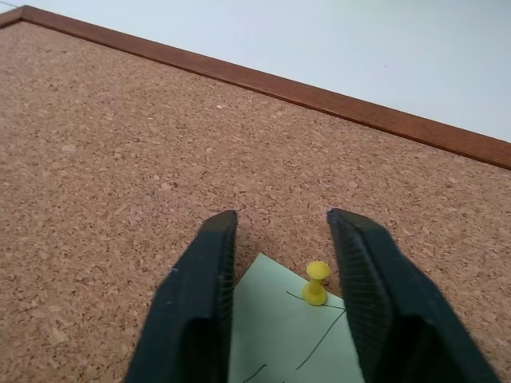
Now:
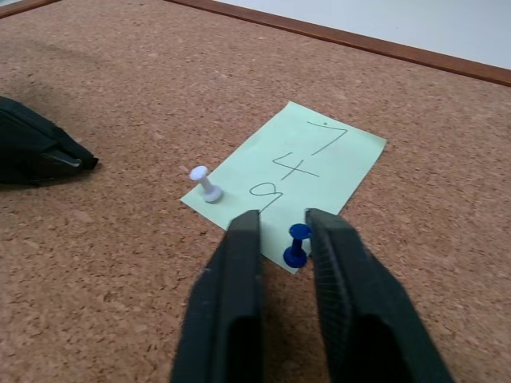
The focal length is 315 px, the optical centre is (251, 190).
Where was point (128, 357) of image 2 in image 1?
out of view
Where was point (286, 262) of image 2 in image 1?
moved
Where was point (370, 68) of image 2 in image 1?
[367, 157]
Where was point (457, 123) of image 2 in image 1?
[499, 265]
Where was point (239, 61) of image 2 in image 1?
[188, 154]
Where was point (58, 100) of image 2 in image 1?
out of view
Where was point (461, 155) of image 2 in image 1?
out of view
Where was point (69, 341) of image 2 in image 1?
out of view
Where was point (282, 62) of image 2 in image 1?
[248, 153]
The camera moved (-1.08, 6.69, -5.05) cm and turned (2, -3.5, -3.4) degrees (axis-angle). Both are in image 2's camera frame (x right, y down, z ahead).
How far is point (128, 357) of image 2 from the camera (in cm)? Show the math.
Match in image 1: out of view, so can't triangulate
Estimated depth ≈ 8.0 cm
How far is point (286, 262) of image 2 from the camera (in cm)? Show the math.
Match in image 1: it moved, so can't triangulate
Estimated depth ≈ 9.9 cm
